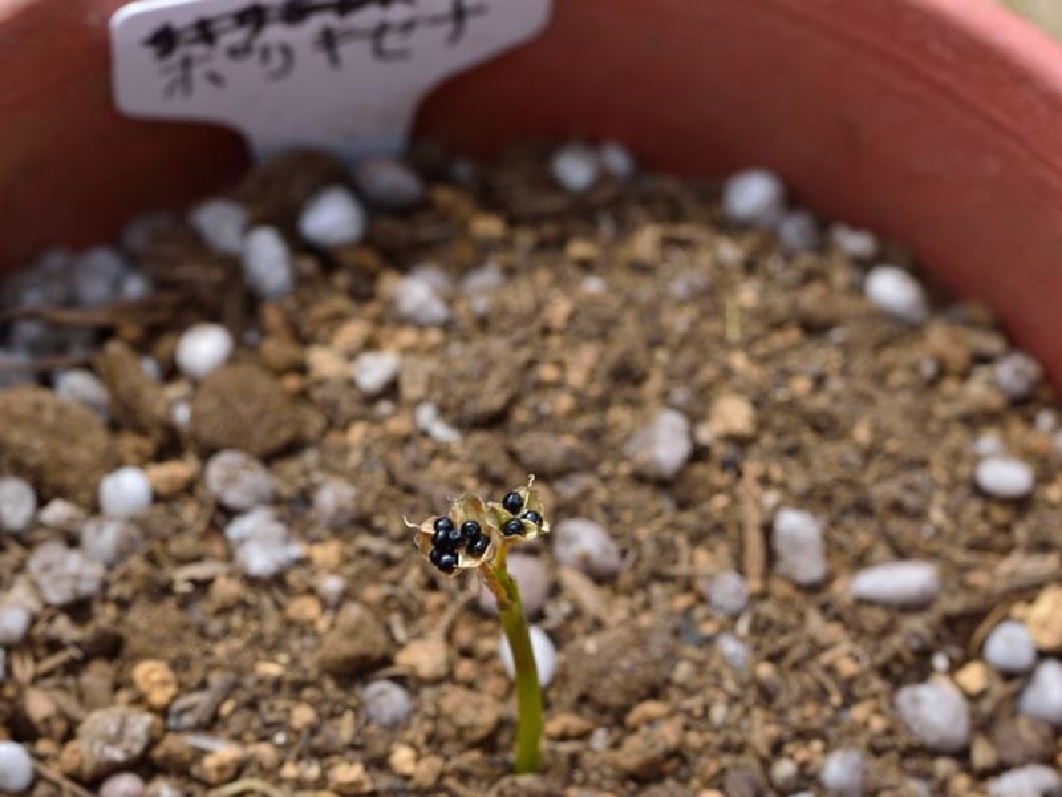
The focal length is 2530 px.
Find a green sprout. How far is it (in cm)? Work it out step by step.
Location: (489, 557)
Endpoints: (473, 496), (539, 769)
Apparent span = sqrt((539 - 473)**2 + (769 - 496)**2) = 281 px
True span ~ 2.2 cm
Depth = focal length * true span / apparent span = 2530 * 2.2 / 281 = 19.8 cm
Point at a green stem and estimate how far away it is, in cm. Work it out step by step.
Location: (521, 670)
Endpoints: (501, 554), (534, 771)
Apparent span = sqrt((534 - 501)**2 + (771 - 554)**2) = 219 px
True span ~ 1.8 cm
Depth = focal length * true span / apparent span = 2530 * 1.8 / 219 = 20.8 cm
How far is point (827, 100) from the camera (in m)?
0.254
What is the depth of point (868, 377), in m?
0.253
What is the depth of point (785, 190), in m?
0.266
